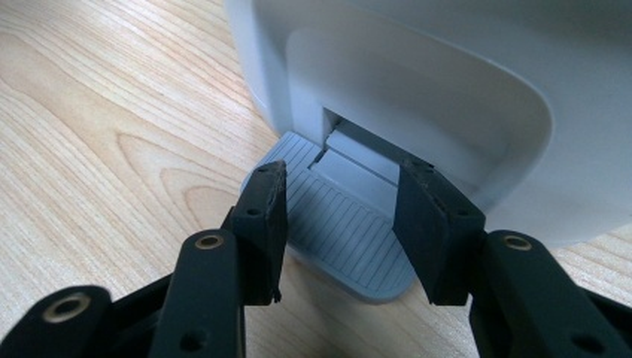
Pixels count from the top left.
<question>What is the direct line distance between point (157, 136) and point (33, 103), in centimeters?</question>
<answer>6.7 centimeters</answer>
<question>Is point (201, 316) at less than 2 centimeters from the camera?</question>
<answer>Nope</answer>
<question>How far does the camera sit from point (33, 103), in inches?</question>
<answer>6.0 inches</answer>
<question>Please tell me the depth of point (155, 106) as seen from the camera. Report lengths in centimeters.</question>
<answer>15.2 centimeters</answer>
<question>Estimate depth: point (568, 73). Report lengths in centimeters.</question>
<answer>4.8 centimeters</answer>
